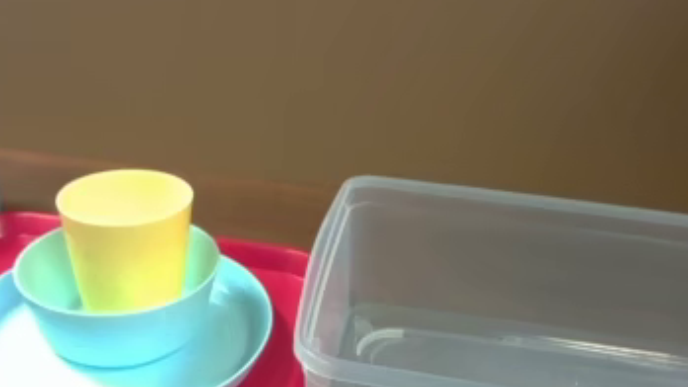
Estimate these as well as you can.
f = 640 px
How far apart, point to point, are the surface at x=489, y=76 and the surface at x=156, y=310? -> Around 0.365 m, point to point.
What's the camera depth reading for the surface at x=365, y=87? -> About 0.586 m from the camera.
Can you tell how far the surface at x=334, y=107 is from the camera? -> 0.596 m.
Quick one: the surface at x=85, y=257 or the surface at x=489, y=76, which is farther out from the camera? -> The surface at x=489, y=76 is further away.
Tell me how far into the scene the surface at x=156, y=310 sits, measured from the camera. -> Somewhere near 0.334 m.
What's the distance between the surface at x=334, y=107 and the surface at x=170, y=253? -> Around 0.283 m, point to point.
